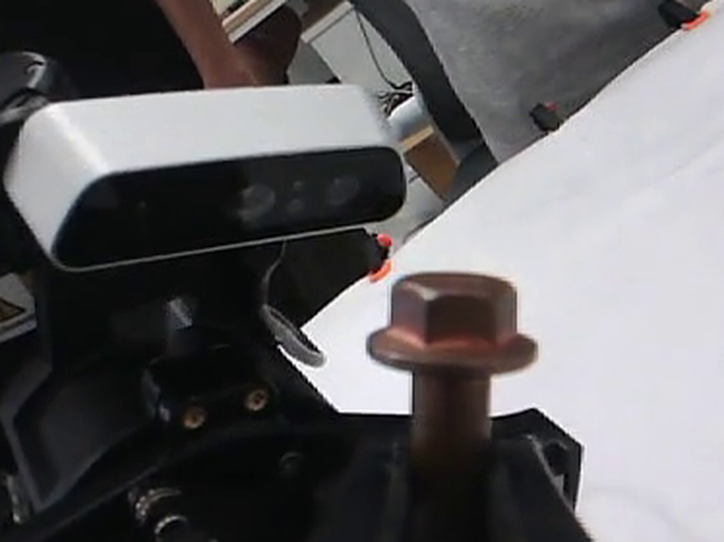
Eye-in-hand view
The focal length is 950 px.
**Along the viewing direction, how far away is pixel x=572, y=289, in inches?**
Approximately 20 in.

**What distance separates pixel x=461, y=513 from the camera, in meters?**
Estimated at 0.11 m.

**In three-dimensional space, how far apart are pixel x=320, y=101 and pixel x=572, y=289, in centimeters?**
Roughly 36 cm in a straight line.

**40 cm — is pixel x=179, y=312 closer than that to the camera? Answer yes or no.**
yes

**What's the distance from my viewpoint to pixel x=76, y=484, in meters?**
Approximately 0.17 m.

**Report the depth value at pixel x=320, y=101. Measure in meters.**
0.17 m from the camera.

